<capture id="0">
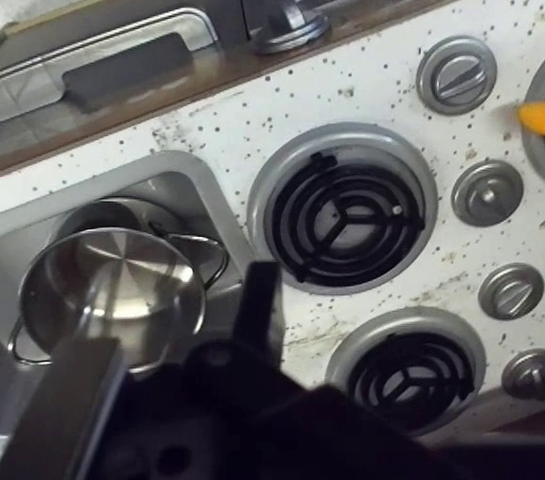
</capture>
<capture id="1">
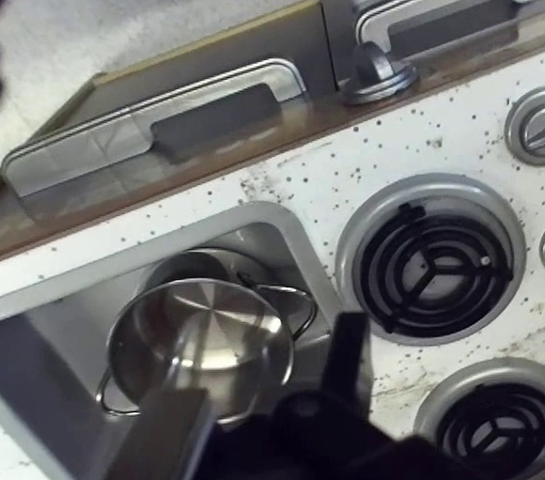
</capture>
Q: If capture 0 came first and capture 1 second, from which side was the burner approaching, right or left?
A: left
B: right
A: A
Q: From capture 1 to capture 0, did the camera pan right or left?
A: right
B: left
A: A
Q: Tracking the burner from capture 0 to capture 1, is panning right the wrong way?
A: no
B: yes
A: A
